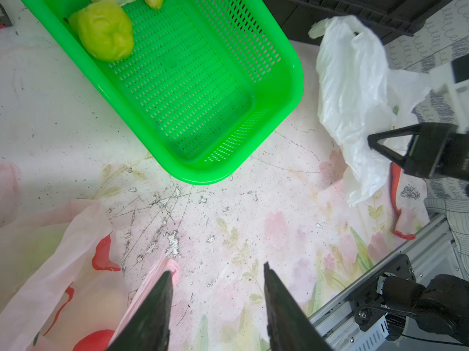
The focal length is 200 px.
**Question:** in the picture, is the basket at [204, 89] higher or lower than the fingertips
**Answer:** The basket at [204, 89] is higher in the picture.

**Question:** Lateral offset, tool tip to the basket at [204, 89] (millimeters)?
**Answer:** For the fingers to line up with the basket at [204, 89], the hand should shift 26 millimeters left.

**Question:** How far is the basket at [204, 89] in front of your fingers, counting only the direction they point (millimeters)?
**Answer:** The forward distance from the fingertips along the gripper's pointing direction to the basket at [204, 89] is 313 millimeters.

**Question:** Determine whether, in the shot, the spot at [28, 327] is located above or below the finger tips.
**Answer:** The spot at [28, 327] appears below the finger tips in the shot.

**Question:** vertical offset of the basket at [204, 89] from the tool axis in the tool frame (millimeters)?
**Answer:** In gripper coordinates, the vertical correction needed to align with the basket at [204, 89] is 50 millimeters up.

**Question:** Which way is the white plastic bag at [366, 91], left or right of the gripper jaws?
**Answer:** For alignment with the white plastic bag at [366, 91], the direction of travel is right.

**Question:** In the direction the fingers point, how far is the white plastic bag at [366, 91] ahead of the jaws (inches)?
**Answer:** In the gripper's forward direction, the gap from the tips to the white plastic bag at [366, 91] measures 11.3 inches.

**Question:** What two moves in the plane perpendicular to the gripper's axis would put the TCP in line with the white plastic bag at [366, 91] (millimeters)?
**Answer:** Aligning the claw with the white plastic bag at [366, 91] in the gripper's own frame takes 248 millimeters right and 49 millimeters up.

